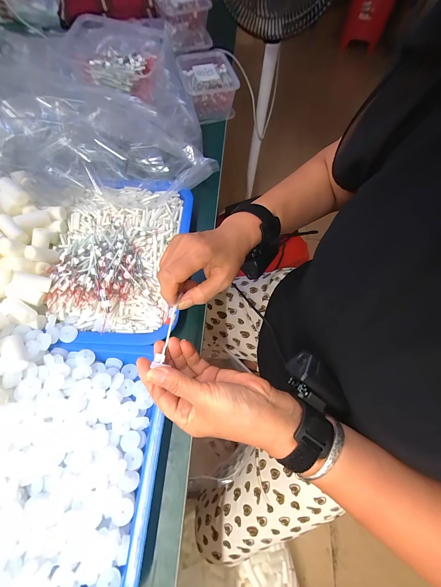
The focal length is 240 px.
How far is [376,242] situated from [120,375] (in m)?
0.338

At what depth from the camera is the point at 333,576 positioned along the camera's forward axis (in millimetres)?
802

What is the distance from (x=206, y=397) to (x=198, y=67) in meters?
0.658

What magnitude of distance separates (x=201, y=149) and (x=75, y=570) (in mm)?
626

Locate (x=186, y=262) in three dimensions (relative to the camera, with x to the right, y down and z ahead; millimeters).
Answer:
(-34, -32, 251)

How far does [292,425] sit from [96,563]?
0.228 m

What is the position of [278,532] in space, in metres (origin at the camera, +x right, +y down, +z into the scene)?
(0.101, 0.415, 0.425)

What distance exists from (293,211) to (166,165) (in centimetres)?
26.3

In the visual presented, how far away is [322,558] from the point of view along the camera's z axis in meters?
0.814

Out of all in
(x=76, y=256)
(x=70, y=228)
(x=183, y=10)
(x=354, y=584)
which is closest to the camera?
(x=76, y=256)

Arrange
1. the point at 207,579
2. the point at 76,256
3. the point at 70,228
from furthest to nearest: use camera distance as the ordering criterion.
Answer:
the point at 207,579, the point at 70,228, the point at 76,256

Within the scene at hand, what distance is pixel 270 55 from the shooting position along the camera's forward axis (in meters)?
0.685

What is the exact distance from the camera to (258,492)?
1.451 ft

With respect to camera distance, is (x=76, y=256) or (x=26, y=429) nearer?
(x=26, y=429)

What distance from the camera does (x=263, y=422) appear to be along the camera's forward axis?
0.214 m

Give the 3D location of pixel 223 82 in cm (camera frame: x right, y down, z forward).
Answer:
(0.7, -46.7, 54.1)

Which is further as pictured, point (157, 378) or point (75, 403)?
point (75, 403)

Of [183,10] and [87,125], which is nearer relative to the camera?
[87,125]

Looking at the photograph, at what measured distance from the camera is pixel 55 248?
1.207 ft

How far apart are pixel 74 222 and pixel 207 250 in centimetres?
27.3

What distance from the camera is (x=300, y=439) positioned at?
0.213 metres

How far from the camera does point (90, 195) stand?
1.400 feet

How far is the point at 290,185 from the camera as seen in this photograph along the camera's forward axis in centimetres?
35.7
